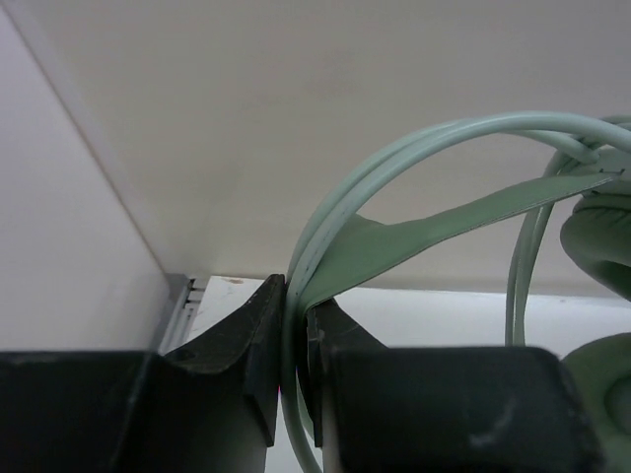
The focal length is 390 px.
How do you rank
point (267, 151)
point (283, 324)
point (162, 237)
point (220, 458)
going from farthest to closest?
point (162, 237) → point (267, 151) → point (283, 324) → point (220, 458)

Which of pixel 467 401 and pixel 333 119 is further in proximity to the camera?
pixel 333 119

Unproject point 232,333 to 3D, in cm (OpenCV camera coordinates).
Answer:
(-1.9, 2.0, 8.5)

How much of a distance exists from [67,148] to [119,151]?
0.221ft

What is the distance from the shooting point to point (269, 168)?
56.0cm

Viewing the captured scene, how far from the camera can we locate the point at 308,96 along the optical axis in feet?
1.529

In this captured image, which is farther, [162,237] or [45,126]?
[162,237]

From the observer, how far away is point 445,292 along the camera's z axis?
28.20 inches

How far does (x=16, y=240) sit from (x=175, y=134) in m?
0.237

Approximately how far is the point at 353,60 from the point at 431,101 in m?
0.103

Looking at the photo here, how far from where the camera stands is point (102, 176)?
618 millimetres

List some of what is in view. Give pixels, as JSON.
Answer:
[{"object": "headband", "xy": [414, 222]}]

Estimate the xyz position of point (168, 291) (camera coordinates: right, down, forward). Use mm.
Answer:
(-324, 106, 830)

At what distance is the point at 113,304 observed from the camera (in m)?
0.660

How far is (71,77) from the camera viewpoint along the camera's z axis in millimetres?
492

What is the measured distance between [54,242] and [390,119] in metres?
0.484

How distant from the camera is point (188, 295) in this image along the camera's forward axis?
792 millimetres

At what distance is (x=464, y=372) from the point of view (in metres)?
0.035
